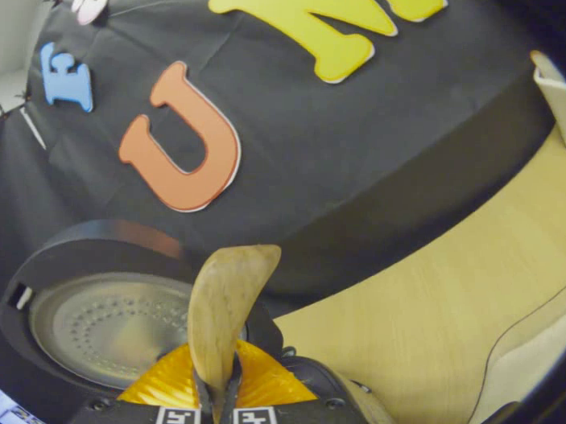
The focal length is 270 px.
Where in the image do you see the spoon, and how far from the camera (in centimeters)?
(224, 314), 9.1 centimeters

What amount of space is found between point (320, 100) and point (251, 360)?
1.434 ft

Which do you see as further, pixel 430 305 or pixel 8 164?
pixel 8 164

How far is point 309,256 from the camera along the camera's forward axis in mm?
593

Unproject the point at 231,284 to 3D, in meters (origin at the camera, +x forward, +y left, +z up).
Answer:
(0.094, 0.018, -0.030)

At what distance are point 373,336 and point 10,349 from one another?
109.7 cm

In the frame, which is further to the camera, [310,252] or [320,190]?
[310,252]

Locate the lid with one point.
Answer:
(113, 323)

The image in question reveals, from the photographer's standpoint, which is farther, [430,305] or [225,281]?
[430,305]

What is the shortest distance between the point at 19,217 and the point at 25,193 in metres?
0.105

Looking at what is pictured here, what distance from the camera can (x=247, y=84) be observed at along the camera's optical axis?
434mm

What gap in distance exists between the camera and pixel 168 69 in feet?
1.466

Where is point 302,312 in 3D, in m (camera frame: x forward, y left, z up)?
(0.559, -0.053, -0.251)

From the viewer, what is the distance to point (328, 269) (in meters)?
0.601

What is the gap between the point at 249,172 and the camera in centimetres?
52.5

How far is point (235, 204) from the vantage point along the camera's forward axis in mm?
571

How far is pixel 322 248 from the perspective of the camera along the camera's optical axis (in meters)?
0.573

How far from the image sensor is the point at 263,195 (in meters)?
0.541

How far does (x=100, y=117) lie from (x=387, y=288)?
0.813 metres
